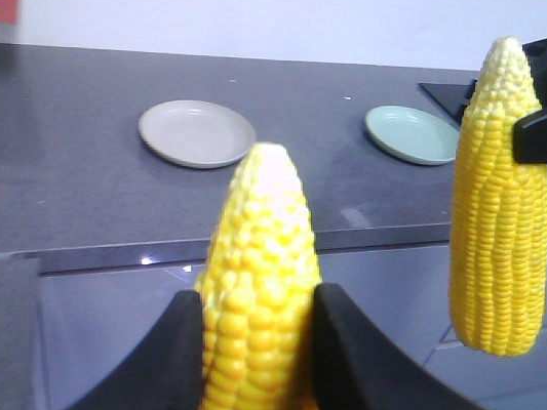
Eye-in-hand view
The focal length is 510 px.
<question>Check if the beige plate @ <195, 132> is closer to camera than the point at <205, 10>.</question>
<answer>Yes.</answer>
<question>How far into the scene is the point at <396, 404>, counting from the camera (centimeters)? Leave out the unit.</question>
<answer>7.2</answer>
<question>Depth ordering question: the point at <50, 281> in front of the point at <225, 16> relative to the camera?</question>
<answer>Yes.</answer>
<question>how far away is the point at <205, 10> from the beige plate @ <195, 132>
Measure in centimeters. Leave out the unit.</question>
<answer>44.0</answer>
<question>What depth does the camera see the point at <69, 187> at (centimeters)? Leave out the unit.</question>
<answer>74.1</answer>
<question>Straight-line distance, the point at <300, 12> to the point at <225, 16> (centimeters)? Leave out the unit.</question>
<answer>18.0</answer>
